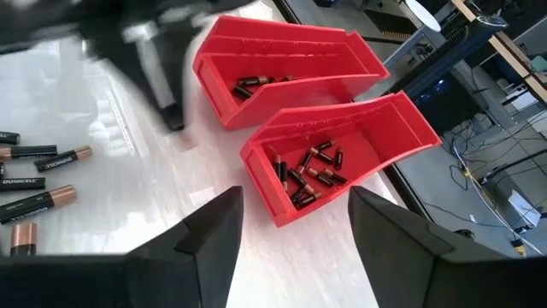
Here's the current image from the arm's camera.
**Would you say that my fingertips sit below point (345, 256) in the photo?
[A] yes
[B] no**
B

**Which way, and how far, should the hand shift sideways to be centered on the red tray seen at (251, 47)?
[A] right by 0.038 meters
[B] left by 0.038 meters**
B

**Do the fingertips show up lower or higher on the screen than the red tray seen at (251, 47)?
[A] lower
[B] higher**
A

